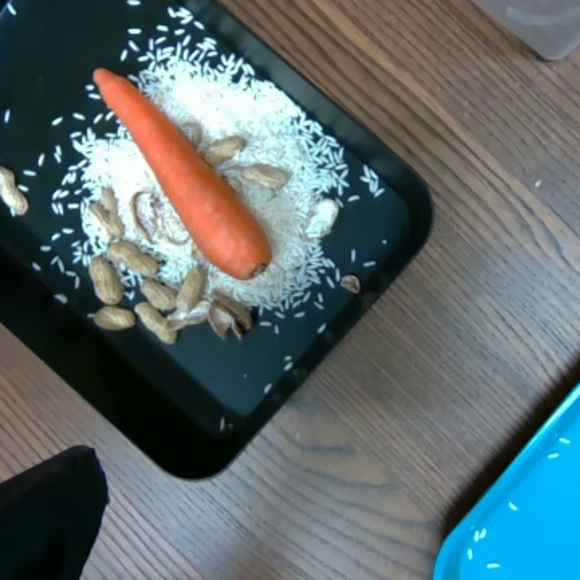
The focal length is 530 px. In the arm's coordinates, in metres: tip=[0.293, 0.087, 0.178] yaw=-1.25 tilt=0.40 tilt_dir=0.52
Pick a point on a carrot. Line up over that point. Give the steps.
Carrot: pixel (229, 236)
Going straight down, the gripper lands at: (382, 335)
Error right in the image ≈ -0.069 m
Error up in the image ≈ 0.050 m
Image right, in the arm's axes = (cos(yaw), sin(yaw)) = (cos(-1.25), sin(-1.25)) = (0.315, -0.949)
Image up, in the arm's axes = (-sin(yaw), cos(yaw)) = (0.949, 0.315)
Move = error right × image right + error up × image up = -0.069 × (0.315, -0.949) + 0.050 × (0.949, 0.315) = (0.026, 0.081) m
Goal = tip + move = (0.293, 0.087) + (0.026, 0.081) = (0.319, 0.168) m
Length of the move = √(0.026² + 0.081²) = 0.085 m
Already lined up (within 0.02 m)? 0.085 ≥ 0.02, so no
